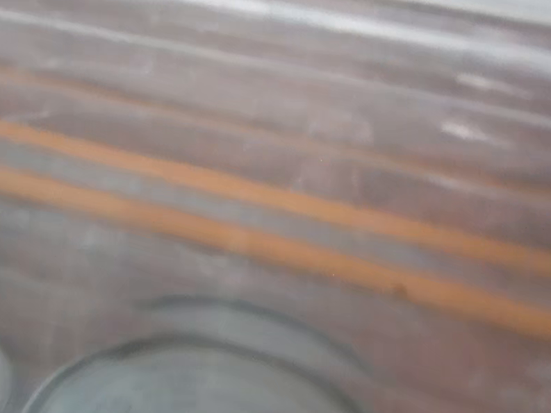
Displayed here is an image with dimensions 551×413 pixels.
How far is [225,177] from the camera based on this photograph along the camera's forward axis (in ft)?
0.75

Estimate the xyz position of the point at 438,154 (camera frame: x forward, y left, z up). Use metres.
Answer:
(0.252, -0.079, 0.024)

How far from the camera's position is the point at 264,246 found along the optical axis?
213mm

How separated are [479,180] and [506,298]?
0.06 meters

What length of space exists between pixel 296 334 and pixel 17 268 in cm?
12.4

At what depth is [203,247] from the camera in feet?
0.69

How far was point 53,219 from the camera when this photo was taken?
0.678 ft

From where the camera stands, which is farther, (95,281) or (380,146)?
(380,146)

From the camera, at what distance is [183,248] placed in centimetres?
20.8

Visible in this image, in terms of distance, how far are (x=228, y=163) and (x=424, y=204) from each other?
9.5 cm

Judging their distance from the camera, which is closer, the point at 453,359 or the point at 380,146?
the point at 453,359

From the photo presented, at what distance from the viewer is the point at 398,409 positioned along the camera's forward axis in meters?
0.19

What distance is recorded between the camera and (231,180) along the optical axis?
229 mm

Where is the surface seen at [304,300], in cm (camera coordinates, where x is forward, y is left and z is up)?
(20.3, -1.1, -3.8)

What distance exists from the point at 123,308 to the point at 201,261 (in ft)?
0.13

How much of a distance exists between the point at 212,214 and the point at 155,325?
55 mm

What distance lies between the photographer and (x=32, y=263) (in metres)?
0.20

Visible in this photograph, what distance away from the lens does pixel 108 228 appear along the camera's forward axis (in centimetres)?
20.8

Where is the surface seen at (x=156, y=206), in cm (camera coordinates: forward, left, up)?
(21.7, 5.8, 0.0)

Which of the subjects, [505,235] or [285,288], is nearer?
[285,288]

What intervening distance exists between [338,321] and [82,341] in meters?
0.11
